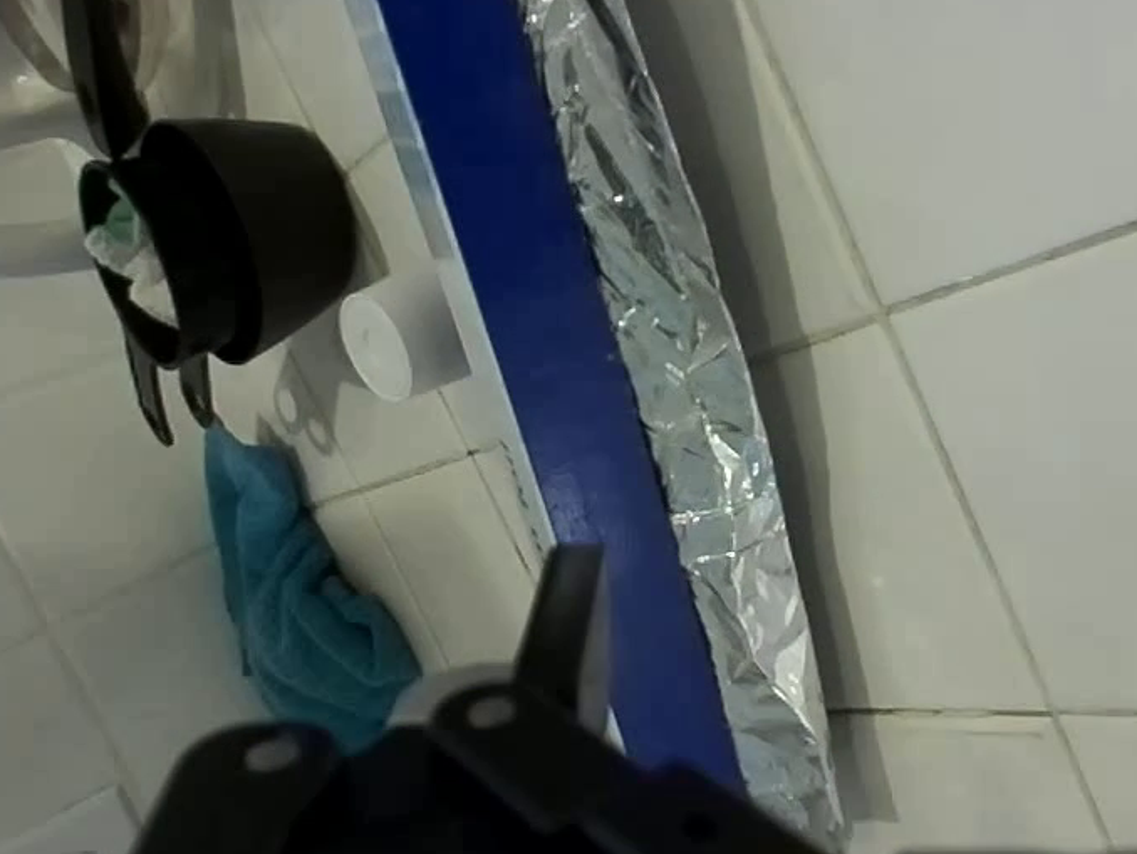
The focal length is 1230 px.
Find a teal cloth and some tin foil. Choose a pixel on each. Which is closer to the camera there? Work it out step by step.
Teal cloth: at (327, 658), depth ~ 60.1 cm
Tin foil: at (671, 317), depth ~ 31.4 cm
Comparison: 31.4 < 60.1
Answer: tin foil
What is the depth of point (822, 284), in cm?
31.6
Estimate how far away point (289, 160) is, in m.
0.452
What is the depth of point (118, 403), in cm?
65.4
